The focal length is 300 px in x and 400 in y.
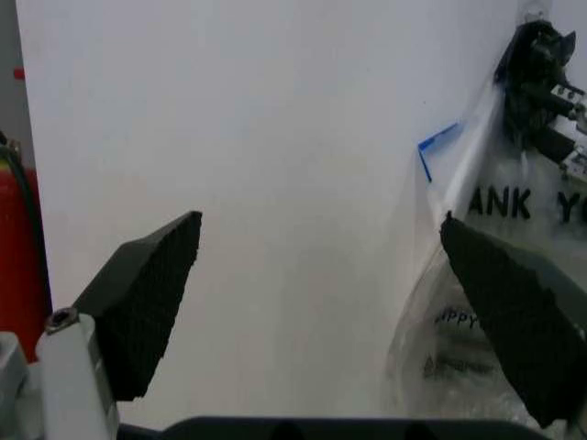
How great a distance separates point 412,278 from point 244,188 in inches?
11.48

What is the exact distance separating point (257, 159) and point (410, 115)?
238mm

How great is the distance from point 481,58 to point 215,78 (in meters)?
0.388

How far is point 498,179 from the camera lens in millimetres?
412

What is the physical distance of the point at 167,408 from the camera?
23.00 inches

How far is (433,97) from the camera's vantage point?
17.06 inches

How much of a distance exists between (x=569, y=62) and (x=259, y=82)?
1.410ft

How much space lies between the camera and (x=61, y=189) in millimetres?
530

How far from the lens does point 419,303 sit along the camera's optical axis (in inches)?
16.16

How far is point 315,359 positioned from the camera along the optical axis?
0.526 meters

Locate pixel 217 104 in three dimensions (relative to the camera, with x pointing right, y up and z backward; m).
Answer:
(-0.116, 0.141, -0.472)

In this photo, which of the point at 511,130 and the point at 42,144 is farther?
the point at 42,144

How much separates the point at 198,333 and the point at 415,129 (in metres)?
0.448

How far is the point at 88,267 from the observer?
55.0 centimetres

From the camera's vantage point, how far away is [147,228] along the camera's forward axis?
52.0 centimetres

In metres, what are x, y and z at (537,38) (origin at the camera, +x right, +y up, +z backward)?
(0.310, 0.175, -0.375)

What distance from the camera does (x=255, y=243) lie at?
50.3 cm

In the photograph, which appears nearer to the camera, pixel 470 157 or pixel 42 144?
pixel 470 157

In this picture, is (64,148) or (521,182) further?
(64,148)

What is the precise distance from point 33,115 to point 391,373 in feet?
2.226

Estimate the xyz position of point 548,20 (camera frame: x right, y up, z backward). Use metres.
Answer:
(0.345, 0.204, -0.400)
